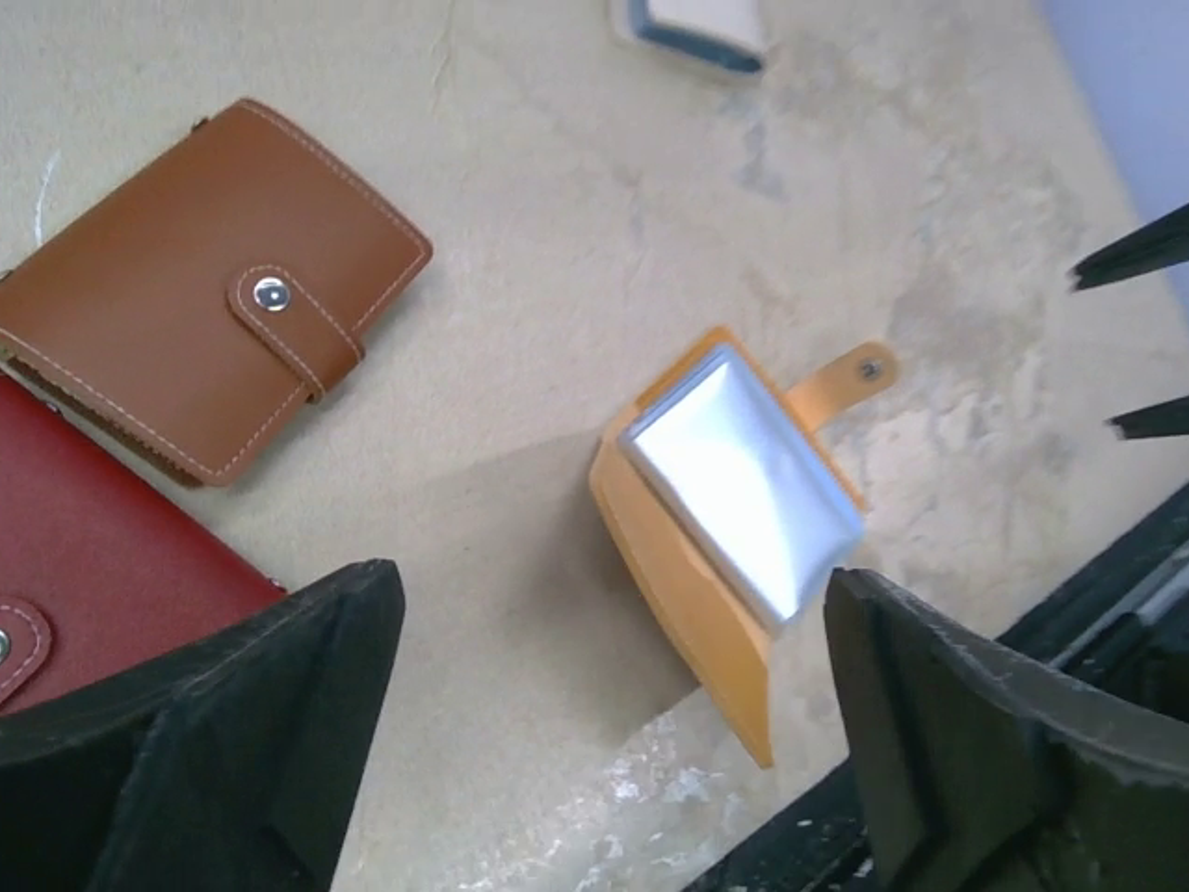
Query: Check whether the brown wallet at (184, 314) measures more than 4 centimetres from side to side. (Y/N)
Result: Y
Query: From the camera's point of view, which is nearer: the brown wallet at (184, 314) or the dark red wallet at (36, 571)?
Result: The dark red wallet
